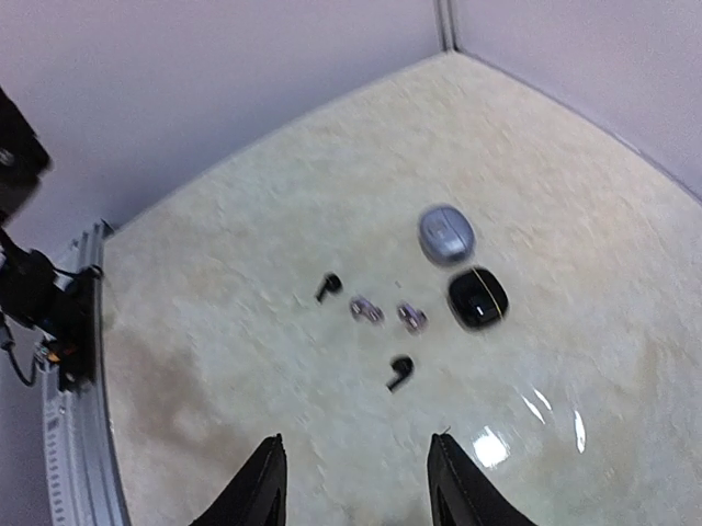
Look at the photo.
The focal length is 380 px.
> Point x=194, y=476 and point x=54, y=144: how much farther off is the second one? Tell me briefly.
6.1 inches farther.
> Identify whichever of point x=383, y=36 and point x=144, y=456 lies farther from the camera. Tell me briefly.
That would be point x=383, y=36.
> Tell me if point x=170, y=452 is nearer to the camera than 20 inches.
yes
> Can you measure point x=170, y=452 to point x=94, y=498? Tell me briefly.
Just about 5.0 inches.
> Let me know the depth of point x=94, y=498. Tell me briefly.
11.1 inches or so.
> Depth to point x=480, y=356, please. Tell me briefly.
Point x=480, y=356 sits about 11.4 inches away.
> Next, the distance between point x=54, y=144 and point x=480, y=356. Tell me briefly.
I'd say 25.6 inches.
